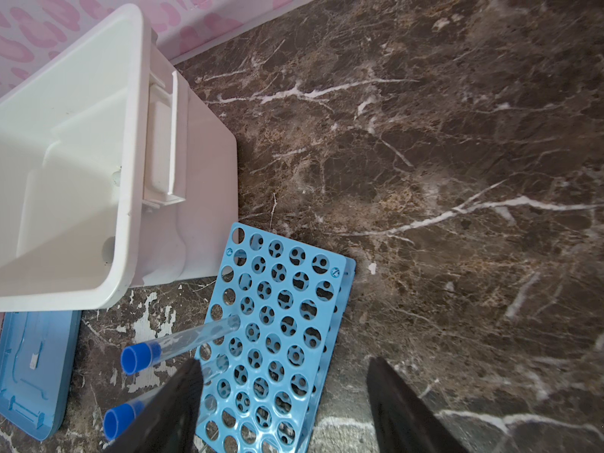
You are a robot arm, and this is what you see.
Tell me the distance from the viewpoint to the surface at (583,279). Roughly is fine. Use a full sentence.

From the viewpoint of this photo, the surface at (583,279) is 0.21 meters away.

The surface at (34,69) from the surface at (281,355), distance? Roughly is fine. Use a full sentence.

The vector from the surface at (34,69) to the surface at (281,355) has a length of 0.72 meters.

Depth to the surface at (281,355), please. Roughly is fine. Use a full sentence.

Measured from the camera, the surface at (281,355) is 0.23 meters away.

Who's farther from the camera here, the surface at (34,69) or the surface at (289,396)? Use a full sentence.

Of the surface at (34,69) and the surface at (289,396), the one sitting further away is the surface at (34,69).

If you measured straight from the surface at (544,241) to the surface at (569,131) with a ruler, what would you get? Roughly is fine. Use a full sentence.

In the real scene, the surface at (544,241) and the surface at (569,131) are separated by 0.09 meters, point to point.

